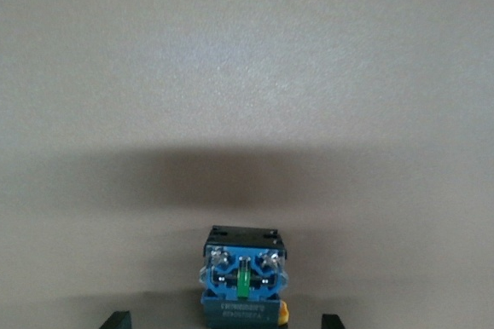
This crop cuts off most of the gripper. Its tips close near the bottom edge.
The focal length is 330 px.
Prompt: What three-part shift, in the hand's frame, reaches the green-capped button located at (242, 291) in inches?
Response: Right 0.3 inches, then up 1.0 inches, then back 0.9 inches

